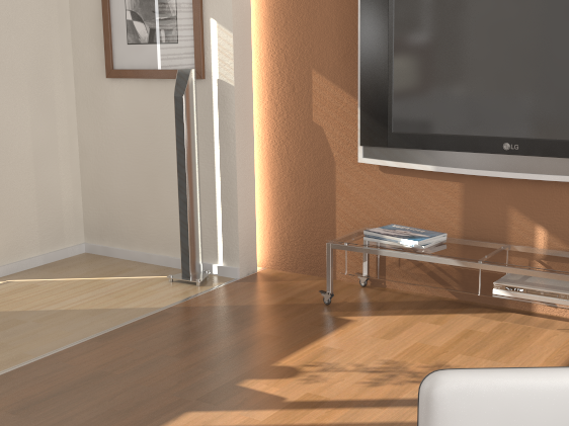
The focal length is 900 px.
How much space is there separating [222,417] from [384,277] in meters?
1.39

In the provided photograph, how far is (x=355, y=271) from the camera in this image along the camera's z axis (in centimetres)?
446

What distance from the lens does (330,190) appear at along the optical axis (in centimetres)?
489

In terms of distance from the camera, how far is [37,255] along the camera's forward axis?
536 centimetres

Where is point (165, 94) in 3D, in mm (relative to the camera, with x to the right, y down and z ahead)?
(-678, -674, 5087)

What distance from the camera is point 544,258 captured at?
403 centimetres

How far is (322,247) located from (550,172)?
53.3 inches

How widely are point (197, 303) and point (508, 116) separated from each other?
1.77 metres

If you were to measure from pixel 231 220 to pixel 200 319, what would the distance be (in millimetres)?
825

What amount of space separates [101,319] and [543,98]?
230cm

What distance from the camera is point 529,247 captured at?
4.23 m

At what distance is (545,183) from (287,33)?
5.19ft

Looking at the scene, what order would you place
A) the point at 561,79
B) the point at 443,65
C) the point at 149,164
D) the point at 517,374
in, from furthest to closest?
1. the point at 149,164
2. the point at 443,65
3. the point at 561,79
4. the point at 517,374

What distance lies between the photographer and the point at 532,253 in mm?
4122

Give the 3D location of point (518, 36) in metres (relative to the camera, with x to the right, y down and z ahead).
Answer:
(1.04, -0.79, 4.10)

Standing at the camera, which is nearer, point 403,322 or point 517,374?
point 517,374

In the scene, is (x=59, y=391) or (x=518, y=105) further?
(x=518, y=105)

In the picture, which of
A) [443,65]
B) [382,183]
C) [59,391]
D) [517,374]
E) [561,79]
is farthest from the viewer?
[382,183]

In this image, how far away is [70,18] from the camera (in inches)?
213

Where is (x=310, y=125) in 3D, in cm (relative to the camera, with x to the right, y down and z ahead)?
(14, -47, 489)

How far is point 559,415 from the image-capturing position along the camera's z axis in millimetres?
1879

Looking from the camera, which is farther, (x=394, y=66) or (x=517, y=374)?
(x=394, y=66)

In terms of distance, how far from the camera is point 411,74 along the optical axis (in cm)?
441
